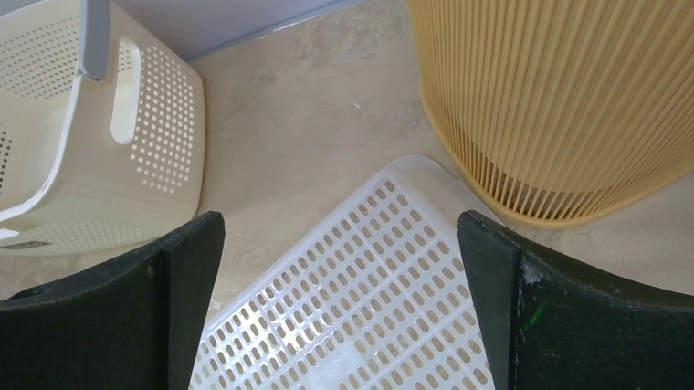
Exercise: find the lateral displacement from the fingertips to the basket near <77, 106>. left by 8.8 inches
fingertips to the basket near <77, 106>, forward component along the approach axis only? 6.8 inches
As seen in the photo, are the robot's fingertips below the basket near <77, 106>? yes
